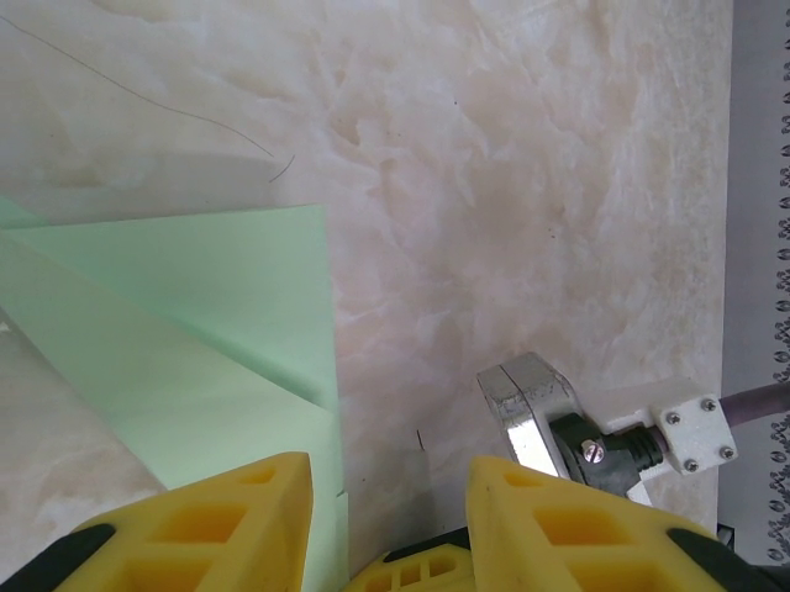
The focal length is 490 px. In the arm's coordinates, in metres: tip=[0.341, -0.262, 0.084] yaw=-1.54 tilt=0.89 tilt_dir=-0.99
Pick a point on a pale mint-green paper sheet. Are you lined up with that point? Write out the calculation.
Pale mint-green paper sheet: pixel (188, 326)
Spot straight below the gripper: (222, 411)
Error right in the picture ≈ -0.009 m
Error up in the picture ≈ 0.025 m
Picture right, in the arm's axes = (cos(yaw), sin(yaw)) = (cos(-1.54), sin(-1.54)) = (0.031, -1.000)
Picture up, in the arm's axes = (-sin(yaw), cos(yaw)) = (1.000, 0.031)
Move = error right × picture right + error up × picture up = -0.009 × (0.031, -1.000) + 0.025 × (1.000, 0.031) = (0.025, 0.010) m
Goal = tip + move = (0.341, -0.262) + (0.025, 0.010) = (0.366, -0.252) m
Distance to move = √(0.025² + 0.010²) = 0.027 m
Lined up (within 0.02 m)? 0.027 ≥ 0.02, so no
